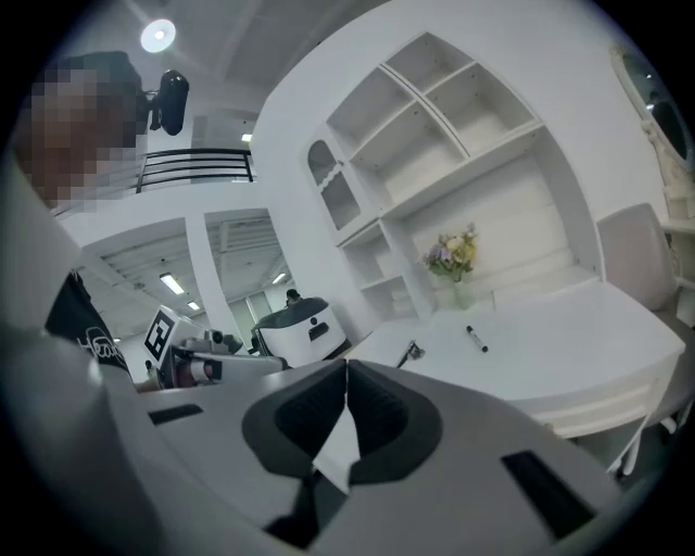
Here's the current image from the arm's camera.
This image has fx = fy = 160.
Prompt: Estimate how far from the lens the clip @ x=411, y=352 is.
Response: approximately 0.475 m

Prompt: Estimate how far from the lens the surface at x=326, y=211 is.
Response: approximately 0.836 m

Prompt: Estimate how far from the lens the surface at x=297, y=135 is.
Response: approximately 1.183 m

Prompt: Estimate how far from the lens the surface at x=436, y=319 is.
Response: approximately 0.664 m

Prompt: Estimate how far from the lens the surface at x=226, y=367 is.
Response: approximately 0.131 m

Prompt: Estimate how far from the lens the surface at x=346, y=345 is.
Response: approximately 1.179 m

